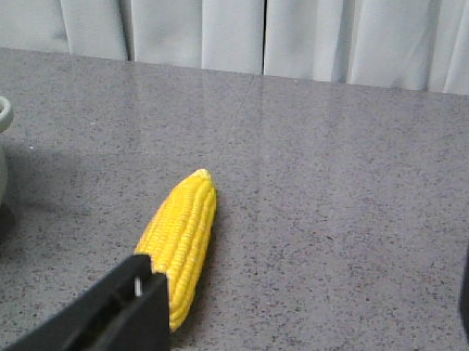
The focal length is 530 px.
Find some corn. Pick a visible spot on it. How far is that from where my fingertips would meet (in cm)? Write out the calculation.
Where the fingertips would meet: pixel (315, 287), depth ~ 11.7 cm
Corn: pixel (176, 237), depth ~ 38.2 cm
Ahead = object depth - fingertip depth = 38.2 - 11.7 = 26.5 cm
Right of the fingertips ~ -9.3 cm
Down from the fingertips ~ 3.7 cm
Straight-line distance = sqrt(ahead**2 + right**2 + down**2) = sqrt(26.5**2 + (-9.3)**2 + 3.7**2) = 28.3 cm
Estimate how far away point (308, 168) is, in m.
0.570
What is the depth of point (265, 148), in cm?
59.9
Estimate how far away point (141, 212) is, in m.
0.481
